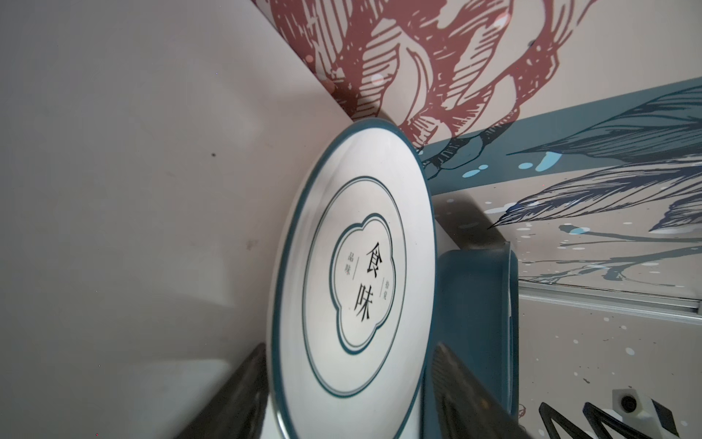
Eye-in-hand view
Would the hand remain short of the cloud emblem located at (353,228) following a 13 centimeters forward move along its axis? Write 1 for yes and 0 for no.
0

Where is the cloud emblem located at (353,228) left-right relative to the gripper fingers, and how far, in centimeters?
right 0.4

Gripper-frame vertical error to the cloud emblem located at (353,228), in centimeters?
up 1.9

